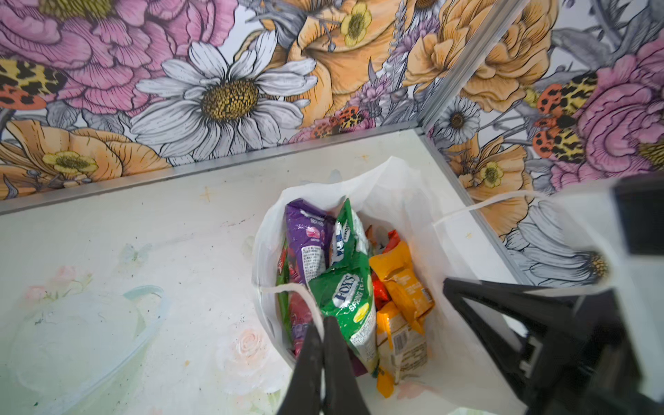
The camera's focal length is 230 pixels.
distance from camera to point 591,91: 0.419 metres
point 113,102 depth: 0.351 metres
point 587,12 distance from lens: 0.402 metres
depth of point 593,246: 0.111 metres
